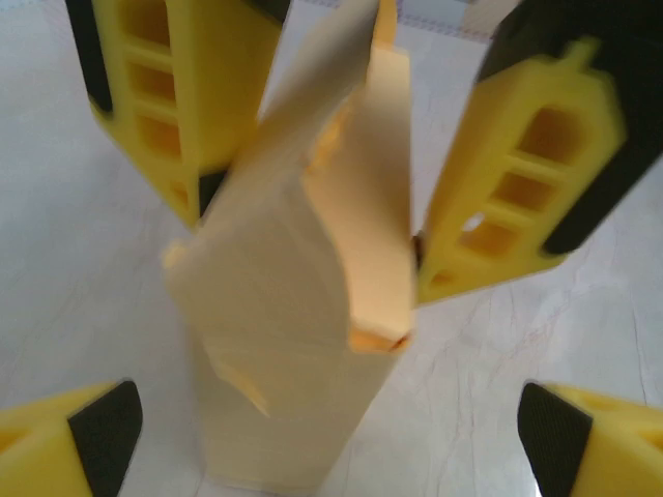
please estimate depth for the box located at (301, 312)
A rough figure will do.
6 cm.

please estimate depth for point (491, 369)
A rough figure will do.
19 cm.

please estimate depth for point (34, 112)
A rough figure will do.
30 cm.

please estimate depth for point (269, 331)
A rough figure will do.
7 cm.

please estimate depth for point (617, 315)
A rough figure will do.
22 cm.

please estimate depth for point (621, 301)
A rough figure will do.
22 cm.

